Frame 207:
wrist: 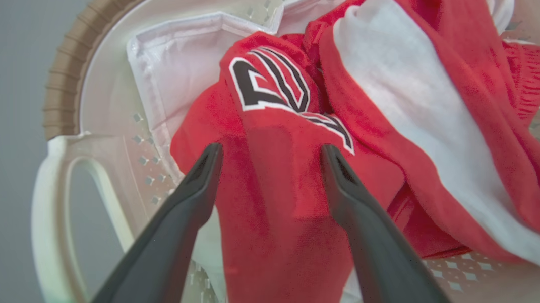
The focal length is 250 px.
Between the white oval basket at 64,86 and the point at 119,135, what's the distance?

34 millimetres

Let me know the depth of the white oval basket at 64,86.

95 millimetres

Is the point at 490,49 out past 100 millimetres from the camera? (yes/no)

Yes

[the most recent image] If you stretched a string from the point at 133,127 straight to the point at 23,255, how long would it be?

248 millimetres

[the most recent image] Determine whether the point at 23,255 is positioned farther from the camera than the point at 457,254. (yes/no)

Yes

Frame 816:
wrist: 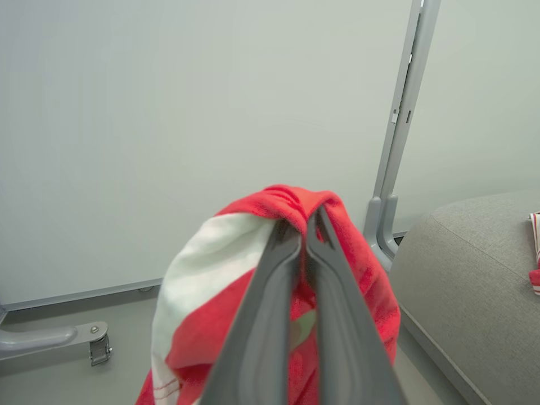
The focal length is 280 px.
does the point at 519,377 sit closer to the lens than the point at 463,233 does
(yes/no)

Yes

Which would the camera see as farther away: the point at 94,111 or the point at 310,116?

The point at 310,116

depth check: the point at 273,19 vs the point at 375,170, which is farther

The point at 375,170

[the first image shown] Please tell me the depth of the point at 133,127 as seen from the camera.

133 millimetres

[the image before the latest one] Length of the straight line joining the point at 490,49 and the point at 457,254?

133 millimetres

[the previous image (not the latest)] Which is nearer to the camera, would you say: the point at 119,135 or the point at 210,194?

The point at 210,194

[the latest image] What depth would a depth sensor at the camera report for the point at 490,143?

871 millimetres

